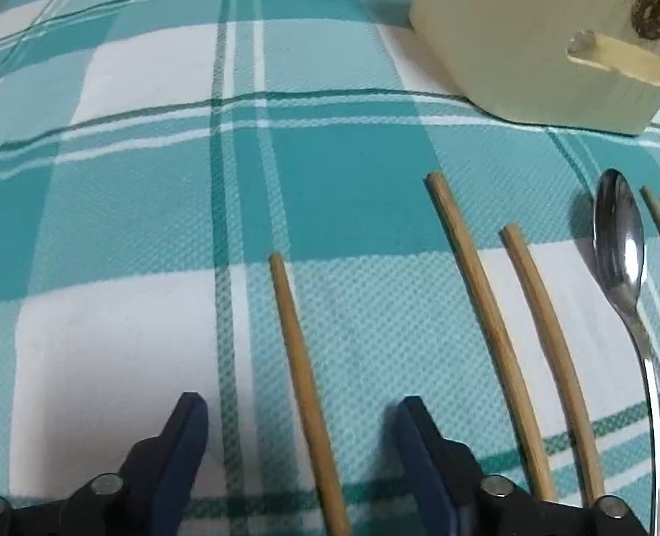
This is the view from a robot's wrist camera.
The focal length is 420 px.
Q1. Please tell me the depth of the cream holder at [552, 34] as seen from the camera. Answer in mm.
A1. The camera is 149 millimeters from the cream holder at [552, 34].

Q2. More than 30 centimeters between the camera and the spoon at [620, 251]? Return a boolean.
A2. false

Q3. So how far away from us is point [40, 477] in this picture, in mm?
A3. That's 97 millimeters.

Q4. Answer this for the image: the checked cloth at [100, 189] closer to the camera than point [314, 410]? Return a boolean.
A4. false

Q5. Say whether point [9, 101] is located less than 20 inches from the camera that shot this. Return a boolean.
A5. true

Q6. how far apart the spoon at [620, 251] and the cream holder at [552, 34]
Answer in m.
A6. Around 0.101 meters, point to point.

